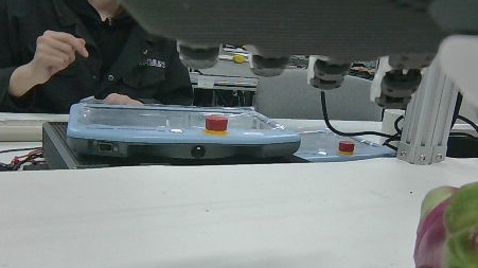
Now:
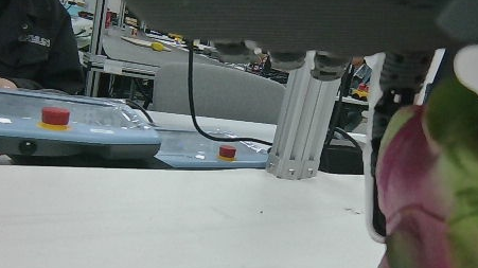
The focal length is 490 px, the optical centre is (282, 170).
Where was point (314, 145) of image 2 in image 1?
[441, 132]
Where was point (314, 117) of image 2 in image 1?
[442, 104]
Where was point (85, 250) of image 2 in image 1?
[289, 226]
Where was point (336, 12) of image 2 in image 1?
on the gripper
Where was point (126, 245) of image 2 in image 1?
[318, 221]
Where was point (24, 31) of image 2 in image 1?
[144, 55]
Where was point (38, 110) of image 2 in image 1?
[194, 120]
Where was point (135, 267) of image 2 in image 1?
[334, 237]
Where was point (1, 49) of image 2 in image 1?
[126, 73]
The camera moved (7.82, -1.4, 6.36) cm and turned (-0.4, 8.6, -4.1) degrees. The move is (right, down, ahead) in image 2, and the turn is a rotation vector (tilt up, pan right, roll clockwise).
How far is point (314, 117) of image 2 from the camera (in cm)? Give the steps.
Match in image 1: (442, 104)
Lens distortion: small
Corrected for the turn = (442, 104) rotated by (0.4, -8.6, 4.1) degrees = (368, 112)
Parallax in x = 368 - 314 = 54 px
Pixels from centre = 368 - 282 = 86 px
Depth = (focal length · move right - pixels from centre · move ahead) / parallax = (490 · 7.82 - 86 · 6.36) / 54 = (3831.8 - 546.96) / 54 = 3284.84 / 54 = 60.8 cm
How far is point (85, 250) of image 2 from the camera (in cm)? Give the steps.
Match in image 1: (289, 226)
Lens distortion: small
Corrected for the turn = (289, 226) rotated by (0.4, -8.6, 4.1) degrees = (211, 221)
Parallax in x = 211 - 85 = 126 px
Pixels from centre = 211 - 282 = -71 px
Depth = (focal length · move right - pixels from centre · move ahead) / parallax = (490 · 7.82 - (-71) · 6.36) / 126 = (3831.8 - (-451.56)) / 126 = 4283.36 / 126 = 34.0 cm
